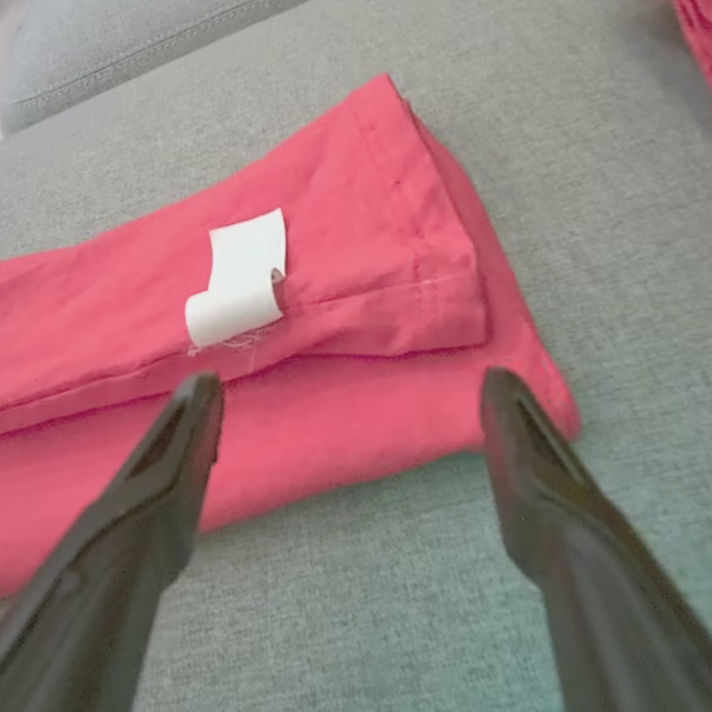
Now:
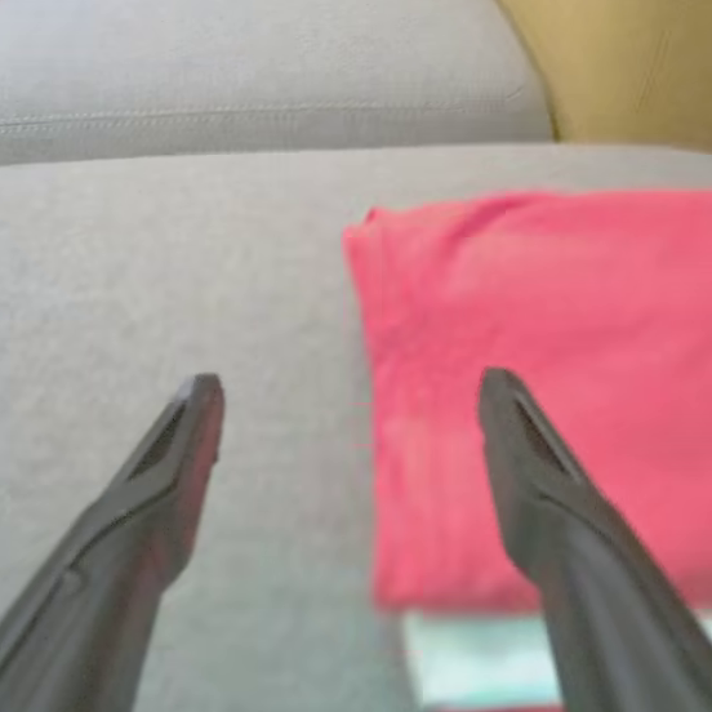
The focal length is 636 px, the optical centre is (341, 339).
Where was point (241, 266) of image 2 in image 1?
[331, 66]
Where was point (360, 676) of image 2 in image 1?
[543, 298]
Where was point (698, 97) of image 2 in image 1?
out of view
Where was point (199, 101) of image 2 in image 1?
out of view
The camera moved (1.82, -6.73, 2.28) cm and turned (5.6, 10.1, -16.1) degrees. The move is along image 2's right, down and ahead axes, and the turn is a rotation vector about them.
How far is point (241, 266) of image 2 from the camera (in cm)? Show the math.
In image 1: (331, 66)
Lens distortion: small
With the camera's turn undone = (331, 66) rotated by (-5.6, -10.1, 16.1) degrees = (287, 127)
Parallax in y = 127 - 266 = -139 px
Pixels from centre = 127 - 339 = -212 px
Depth = (focal length · move down - pixels from centre · move ahead) / parallax = (636 · (-6.73) - (-212) · 2.28) / (-139) = (-4280.28 - (-483.36)) / (-139) = -3796.92 / (-139) = 27.3 cm
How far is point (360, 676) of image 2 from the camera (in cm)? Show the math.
In image 1: (543, 298)
Lens distortion: small
With the camera's turn undone = (543, 298) rotated by (-5.6, -10.1, 16.1) degrees = (421, 400)
Parallax in y = 400 - 676 = -276 px
Pixels from centre = 400 - 339 = 61 px
Depth = (focal length · move down - pixels from centre · move ahead) / parallax = (636 · (-6.73) - 61 · 2.28) / (-276) = (-4280.28 - 139.08) / (-276) = -4419.36 / (-276) = 16.0 cm
